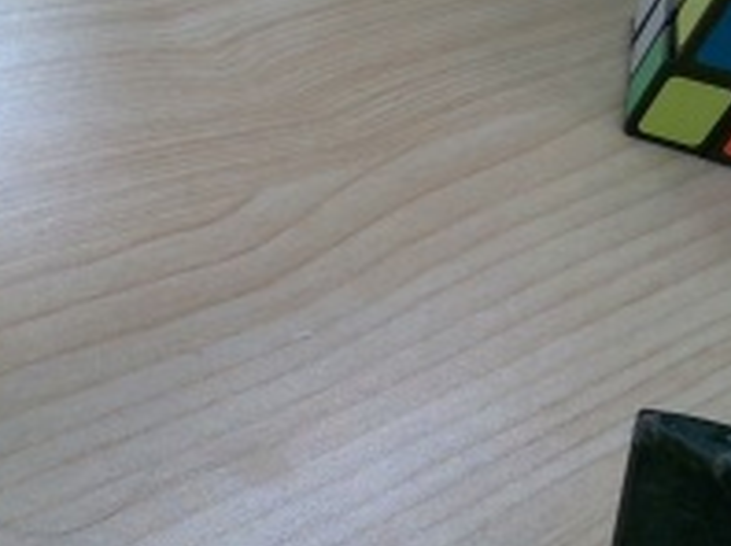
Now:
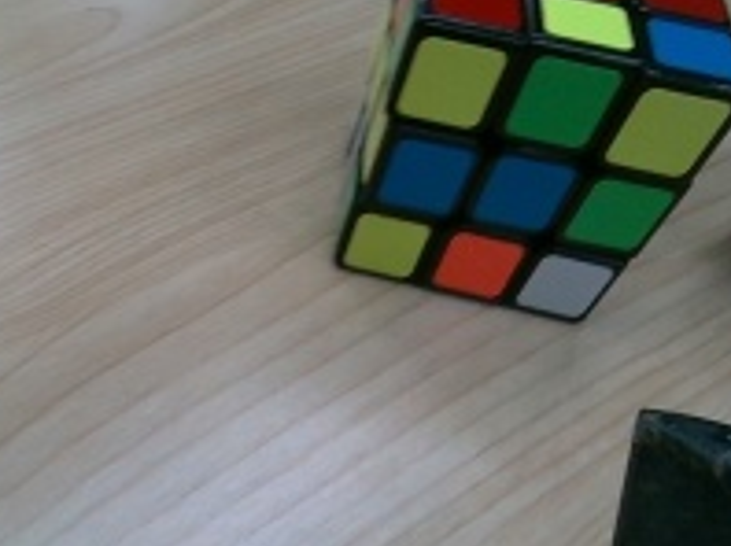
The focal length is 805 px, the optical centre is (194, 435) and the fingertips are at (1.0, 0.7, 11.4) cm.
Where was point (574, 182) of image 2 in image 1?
out of view
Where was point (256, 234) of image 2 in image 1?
[549, 100]
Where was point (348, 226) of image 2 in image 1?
[652, 90]
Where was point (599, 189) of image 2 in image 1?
out of view
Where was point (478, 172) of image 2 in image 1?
out of view
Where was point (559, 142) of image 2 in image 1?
out of view
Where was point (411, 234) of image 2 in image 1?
[714, 99]
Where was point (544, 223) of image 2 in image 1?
out of view
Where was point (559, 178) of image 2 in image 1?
out of view
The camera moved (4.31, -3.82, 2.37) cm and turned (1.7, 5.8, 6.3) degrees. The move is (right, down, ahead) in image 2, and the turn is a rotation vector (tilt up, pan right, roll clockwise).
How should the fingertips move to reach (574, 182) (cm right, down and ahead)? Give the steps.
In image 1: out of view, so can't triangulate
Depth by eye ≈ 14.6 cm
Right of the camera = (x − centre x) × depth / focal length = (574 − 194) × 14.6 / 805 = 6.9 cm
Down from the camera = (y − centre y) × depth / focal length = (182 − 435) × 14.6 / 805 = -4.6 cm
From the fingertips = (right, down, depth) − fingertips = (6.9, -4.6, 14.6) − (1.0, 0.7, 11.4) = (5.9, -5.3, 3.2) cm
Between the fingers? no
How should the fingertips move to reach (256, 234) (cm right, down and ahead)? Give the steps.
In image 1: (549, 100)
Lens distortion: small
Corrected for the turn = (549, 100) rotated by (-1.7, -5.8, -6.3) degrees = (417, 108)
Disparity in x = 417 − 256 = 161 px
Pixels from centre = 417 − 194 = 223 px
Depth = (focal length × move right − pixels from centre × move ahead) / disparity = (805 × 4.31 − 223 × 2.37) / 161 = (3469.55 − 528.51) / 161 = 2941.04 / 161 = 18.3 cm
Right of the camera = (x − centre x) × depth / focal length = (256 − 194) × 18.3 / 805 = 1.4 cm
Down from the camera = (y − centre y) × depth / focal length = (234 − 435) × 18.3 / 805 = -4.6 cm
From the fingertips = (right, down, depth) − fingertips = (1.4, -4.6, 18.3) − (1.0, 0.7, 11.4) = (0.4, -5.3, 6.9) cm
Between the fingers? no
